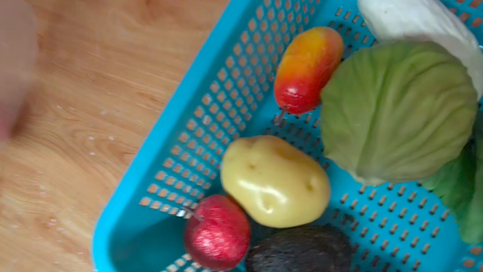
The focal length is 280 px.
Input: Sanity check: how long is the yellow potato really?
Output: about 9.2 cm
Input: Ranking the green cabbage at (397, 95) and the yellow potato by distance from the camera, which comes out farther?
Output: the yellow potato
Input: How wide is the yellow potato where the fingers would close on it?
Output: about 6.5 cm
